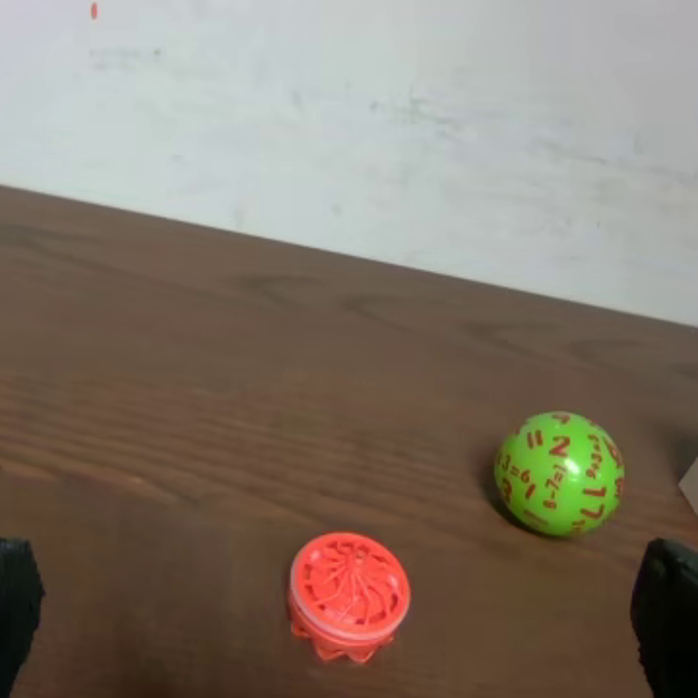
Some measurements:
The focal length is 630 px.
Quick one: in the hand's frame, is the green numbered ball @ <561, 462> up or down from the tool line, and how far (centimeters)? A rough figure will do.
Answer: down by 12 cm
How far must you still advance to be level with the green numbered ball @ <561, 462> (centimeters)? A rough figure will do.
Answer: 19 cm
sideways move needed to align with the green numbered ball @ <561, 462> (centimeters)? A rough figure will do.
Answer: right by 12 cm
